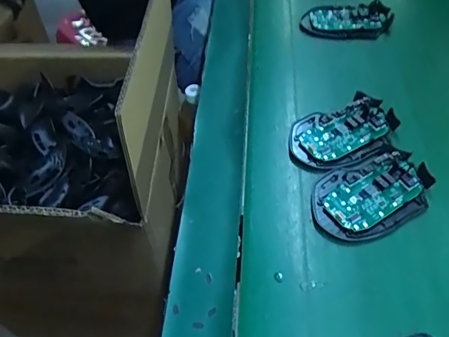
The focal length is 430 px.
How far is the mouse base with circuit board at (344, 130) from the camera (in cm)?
42.2
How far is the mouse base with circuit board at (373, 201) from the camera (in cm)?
37.6
